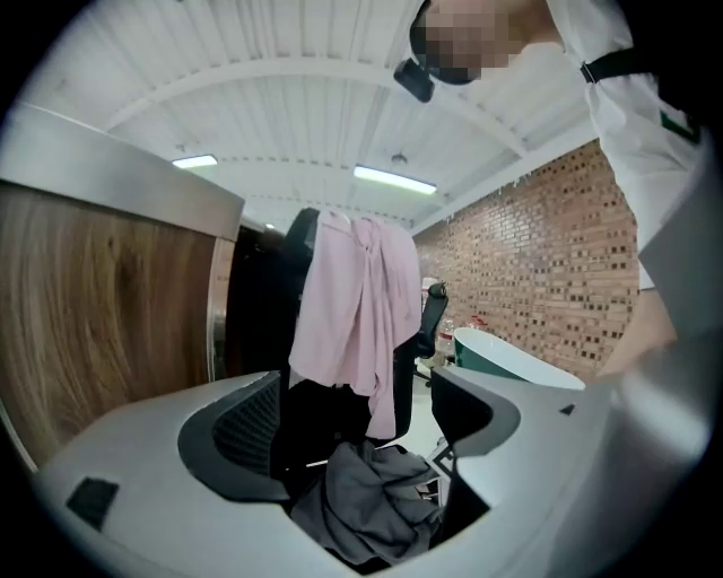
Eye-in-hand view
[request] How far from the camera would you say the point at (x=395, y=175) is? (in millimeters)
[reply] Approximately 1994mm.
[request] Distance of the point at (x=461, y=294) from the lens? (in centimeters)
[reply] Approximately 225.2cm.
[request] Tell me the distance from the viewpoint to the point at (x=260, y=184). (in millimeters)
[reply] Approximately 3122mm.
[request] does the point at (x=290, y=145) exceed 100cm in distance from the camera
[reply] Yes.
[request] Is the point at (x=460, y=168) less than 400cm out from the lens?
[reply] Yes.
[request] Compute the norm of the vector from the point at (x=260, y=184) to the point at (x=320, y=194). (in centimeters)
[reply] Approximately 137.3cm.
